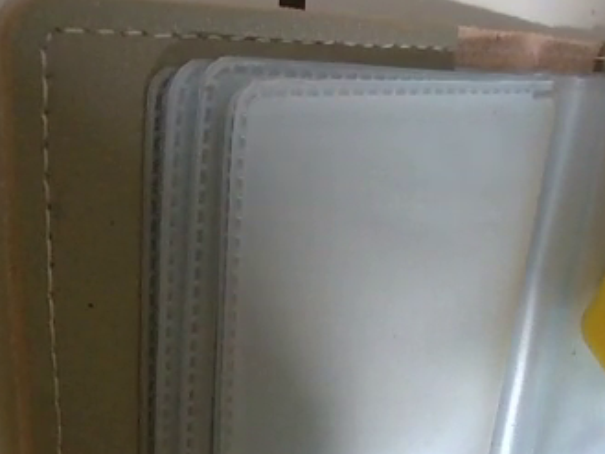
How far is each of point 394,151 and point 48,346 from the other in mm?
46

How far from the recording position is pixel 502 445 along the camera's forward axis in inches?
5.02

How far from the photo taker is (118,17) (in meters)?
0.07

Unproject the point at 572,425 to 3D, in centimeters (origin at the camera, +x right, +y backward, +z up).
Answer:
(5.5, -14.3, -4.0)

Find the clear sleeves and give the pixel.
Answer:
[361, 329]

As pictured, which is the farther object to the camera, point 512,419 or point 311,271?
point 512,419

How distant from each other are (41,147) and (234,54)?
0.89 inches

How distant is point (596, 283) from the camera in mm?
130

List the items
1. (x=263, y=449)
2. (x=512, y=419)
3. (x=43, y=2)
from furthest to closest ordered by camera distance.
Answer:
1. (x=512, y=419)
2. (x=263, y=449)
3. (x=43, y=2)

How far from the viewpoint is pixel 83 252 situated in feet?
0.24

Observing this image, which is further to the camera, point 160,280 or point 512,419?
point 512,419

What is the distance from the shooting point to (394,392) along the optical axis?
102 millimetres

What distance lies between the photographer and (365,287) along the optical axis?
94 mm

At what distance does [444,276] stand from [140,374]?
0.04 metres

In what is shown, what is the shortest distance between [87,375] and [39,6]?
3.7 cm

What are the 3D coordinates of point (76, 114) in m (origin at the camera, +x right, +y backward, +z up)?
(-0.021, -0.069, 0.010)

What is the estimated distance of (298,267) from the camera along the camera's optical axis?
0.283 ft

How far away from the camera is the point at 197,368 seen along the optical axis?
0.08m
